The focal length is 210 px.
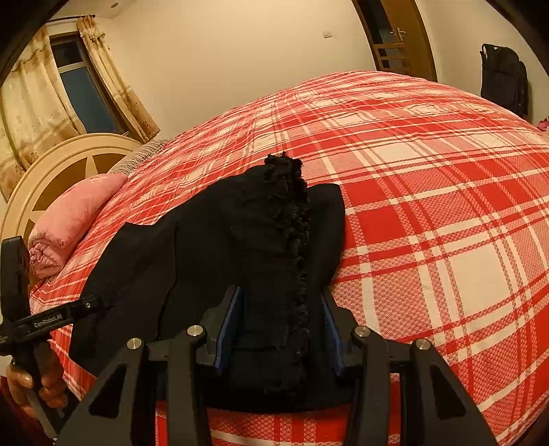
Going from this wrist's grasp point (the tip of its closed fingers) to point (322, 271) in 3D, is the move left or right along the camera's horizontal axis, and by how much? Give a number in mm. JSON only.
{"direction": "right", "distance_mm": 26}

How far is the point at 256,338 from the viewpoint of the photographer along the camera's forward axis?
0.095m

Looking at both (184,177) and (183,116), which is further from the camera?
(183,116)

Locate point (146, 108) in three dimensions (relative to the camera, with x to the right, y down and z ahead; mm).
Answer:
(-1301, -1266, 1522)

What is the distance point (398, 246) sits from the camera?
0.127 metres

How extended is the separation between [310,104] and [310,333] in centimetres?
53.9

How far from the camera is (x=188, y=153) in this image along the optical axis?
1.920ft

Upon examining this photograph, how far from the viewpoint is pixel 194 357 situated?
0.061 metres

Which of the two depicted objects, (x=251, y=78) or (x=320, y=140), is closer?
(x=320, y=140)

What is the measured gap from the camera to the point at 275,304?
10.6cm

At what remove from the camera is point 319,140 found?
0.929 feet

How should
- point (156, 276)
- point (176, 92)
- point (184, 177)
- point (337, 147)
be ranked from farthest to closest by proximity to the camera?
point (176, 92) > point (184, 177) > point (337, 147) > point (156, 276)

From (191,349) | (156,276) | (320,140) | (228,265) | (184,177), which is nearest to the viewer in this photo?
(191,349)

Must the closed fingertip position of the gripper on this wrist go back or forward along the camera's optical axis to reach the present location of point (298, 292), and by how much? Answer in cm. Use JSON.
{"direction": "back", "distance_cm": 2.2}

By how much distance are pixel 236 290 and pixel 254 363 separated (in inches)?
1.55

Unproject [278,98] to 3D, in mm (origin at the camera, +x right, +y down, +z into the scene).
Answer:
(5, -627, 819)

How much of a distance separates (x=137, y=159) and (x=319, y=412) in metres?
1.416

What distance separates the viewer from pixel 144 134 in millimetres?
1473

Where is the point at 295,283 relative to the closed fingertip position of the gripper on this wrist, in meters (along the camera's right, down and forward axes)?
(0.009, -0.011, -0.019)

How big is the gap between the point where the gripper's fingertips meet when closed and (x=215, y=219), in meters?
0.072

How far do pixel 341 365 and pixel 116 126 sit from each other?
216.7cm

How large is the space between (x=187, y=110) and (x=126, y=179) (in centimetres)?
129.5

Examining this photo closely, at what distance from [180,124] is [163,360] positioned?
2.251 metres

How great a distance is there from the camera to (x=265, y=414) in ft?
0.278

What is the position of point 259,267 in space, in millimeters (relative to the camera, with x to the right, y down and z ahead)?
(-10, 18, 120)

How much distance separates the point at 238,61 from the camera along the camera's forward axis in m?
1.507

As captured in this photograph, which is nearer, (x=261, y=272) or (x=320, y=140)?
(x=261, y=272)
